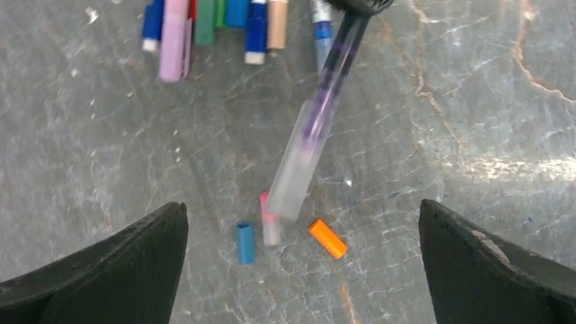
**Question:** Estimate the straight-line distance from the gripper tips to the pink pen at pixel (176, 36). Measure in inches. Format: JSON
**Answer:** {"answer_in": 7.5}

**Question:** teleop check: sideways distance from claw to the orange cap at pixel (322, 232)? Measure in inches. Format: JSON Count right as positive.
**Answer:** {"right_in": 0.5}

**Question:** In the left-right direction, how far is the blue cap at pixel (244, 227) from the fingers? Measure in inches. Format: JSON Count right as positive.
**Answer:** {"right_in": -1.8}

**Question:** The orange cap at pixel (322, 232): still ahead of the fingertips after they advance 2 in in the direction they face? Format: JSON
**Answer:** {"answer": true}

